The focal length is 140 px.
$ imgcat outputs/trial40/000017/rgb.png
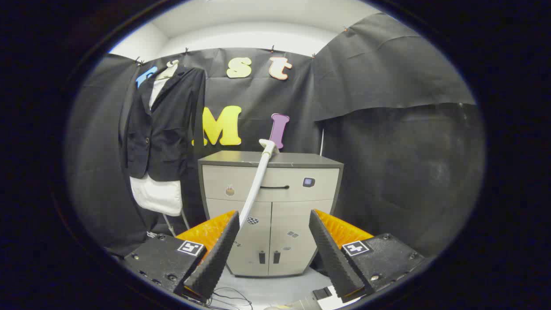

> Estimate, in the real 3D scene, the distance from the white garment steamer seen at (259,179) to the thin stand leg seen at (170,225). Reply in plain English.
0.746 meters or so.
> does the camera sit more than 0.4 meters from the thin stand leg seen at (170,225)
Yes.
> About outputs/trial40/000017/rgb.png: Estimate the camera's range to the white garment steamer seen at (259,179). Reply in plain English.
0.404 meters from the camera.
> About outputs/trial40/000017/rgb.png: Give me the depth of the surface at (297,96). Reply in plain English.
Maybe 0.976 meters.
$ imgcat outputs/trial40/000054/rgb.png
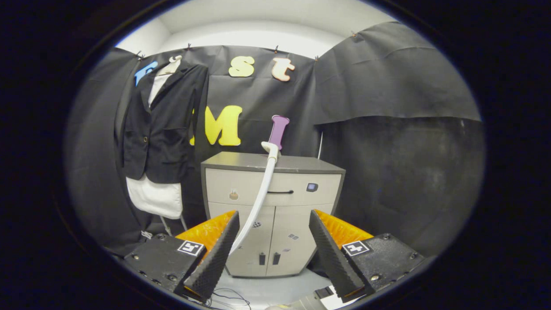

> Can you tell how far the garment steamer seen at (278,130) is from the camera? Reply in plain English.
0.988 meters or so.
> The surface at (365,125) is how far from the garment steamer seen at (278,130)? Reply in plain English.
0.578 meters
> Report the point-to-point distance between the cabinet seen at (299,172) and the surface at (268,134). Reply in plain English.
I get 0.583 meters.
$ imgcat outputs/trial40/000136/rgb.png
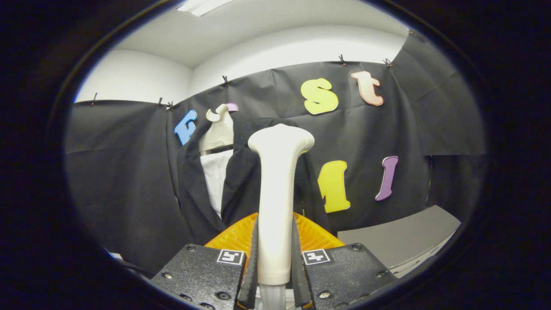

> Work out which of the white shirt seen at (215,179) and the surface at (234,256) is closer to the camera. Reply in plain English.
The surface at (234,256).
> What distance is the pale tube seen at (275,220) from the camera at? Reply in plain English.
Estimated at 0.105 meters.
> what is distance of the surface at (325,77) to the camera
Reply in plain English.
0.664 meters.
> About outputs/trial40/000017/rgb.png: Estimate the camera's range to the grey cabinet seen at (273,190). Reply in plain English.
Somewhere near 0.461 meters.
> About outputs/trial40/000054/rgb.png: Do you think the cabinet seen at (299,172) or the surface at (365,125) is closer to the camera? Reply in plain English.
The cabinet seen at (299,172), by the look of it.
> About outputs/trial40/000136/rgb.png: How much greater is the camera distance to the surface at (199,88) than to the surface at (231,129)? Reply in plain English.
The surface at (199,88) is farther by 0.732 meters.
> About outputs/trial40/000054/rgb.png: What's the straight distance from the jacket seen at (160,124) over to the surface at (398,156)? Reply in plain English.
Just about 0.977 meters.
